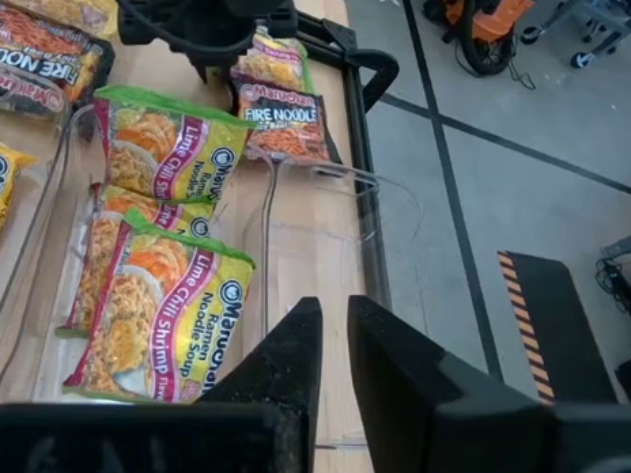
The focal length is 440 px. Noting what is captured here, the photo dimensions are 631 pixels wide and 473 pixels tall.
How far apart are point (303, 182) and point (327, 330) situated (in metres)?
0.187

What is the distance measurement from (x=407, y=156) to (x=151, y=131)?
1.843m

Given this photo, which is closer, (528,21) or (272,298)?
(272,298)

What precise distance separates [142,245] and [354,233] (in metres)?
0.286

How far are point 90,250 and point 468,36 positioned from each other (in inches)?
109.15

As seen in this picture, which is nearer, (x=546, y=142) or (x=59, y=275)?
(x=59, y=275)

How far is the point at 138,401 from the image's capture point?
0.333m

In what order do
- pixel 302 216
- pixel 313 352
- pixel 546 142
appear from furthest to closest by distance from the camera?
pixel 546 142, pixel 302 216, pixel 313 352

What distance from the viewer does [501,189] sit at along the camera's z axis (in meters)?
2.299

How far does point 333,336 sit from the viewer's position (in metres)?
0.475

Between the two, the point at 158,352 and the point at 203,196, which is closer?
the point at 158,352

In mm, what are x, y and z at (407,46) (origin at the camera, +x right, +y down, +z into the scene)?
(518, -1076, 2526)

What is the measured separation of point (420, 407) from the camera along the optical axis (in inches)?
2.43

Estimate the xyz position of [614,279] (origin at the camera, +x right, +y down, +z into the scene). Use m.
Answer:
(1.544, 0.223, 2.359)

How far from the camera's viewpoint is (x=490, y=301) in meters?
1.882

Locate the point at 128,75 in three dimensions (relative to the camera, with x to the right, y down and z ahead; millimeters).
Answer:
(-216, -186, 494)

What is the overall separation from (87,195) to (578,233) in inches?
102.40

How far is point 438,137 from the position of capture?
2.256 m

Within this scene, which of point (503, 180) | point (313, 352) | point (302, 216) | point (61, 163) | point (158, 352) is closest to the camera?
point (313, 352)

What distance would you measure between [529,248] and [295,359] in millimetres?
2352

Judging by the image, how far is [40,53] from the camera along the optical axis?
41.8 cm

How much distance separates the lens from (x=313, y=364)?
0.236 feet

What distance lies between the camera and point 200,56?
40.7cm
